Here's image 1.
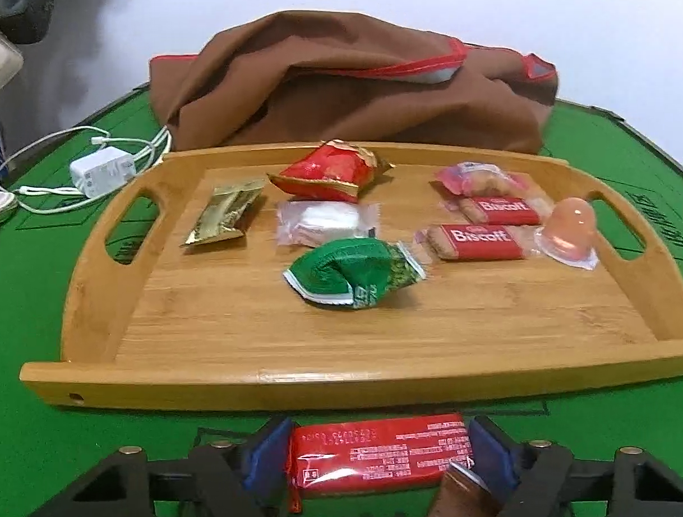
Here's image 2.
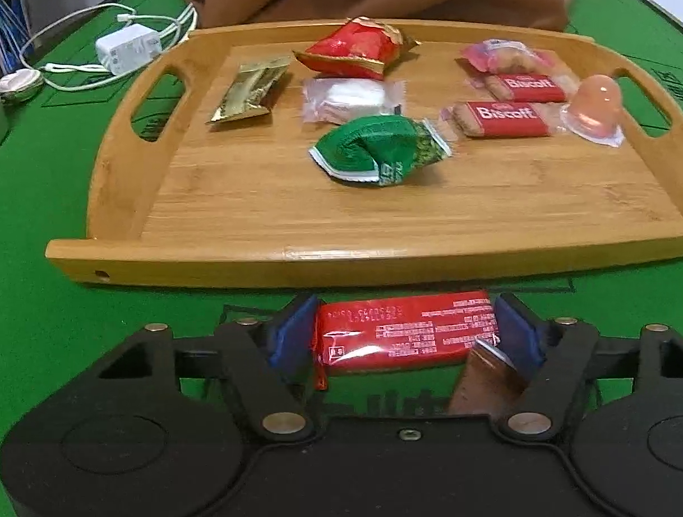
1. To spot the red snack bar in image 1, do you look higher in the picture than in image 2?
No.
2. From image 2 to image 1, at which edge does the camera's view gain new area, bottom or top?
Top.
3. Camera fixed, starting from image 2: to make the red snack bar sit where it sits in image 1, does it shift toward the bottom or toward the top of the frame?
Toward the bottom.
